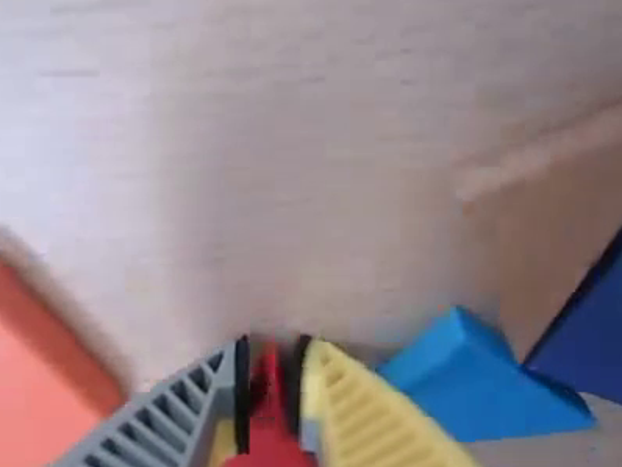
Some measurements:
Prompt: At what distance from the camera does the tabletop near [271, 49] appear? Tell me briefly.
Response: Roughly 0.087 m.

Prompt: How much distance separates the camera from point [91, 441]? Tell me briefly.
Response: About 0.092 m.

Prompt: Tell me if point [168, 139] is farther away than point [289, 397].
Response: no

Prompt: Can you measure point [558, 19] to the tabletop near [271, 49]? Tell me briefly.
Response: Around 0.034 m.

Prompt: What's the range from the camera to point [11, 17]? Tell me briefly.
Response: 0.084 m from the camera.

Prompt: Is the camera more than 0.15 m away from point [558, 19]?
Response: no

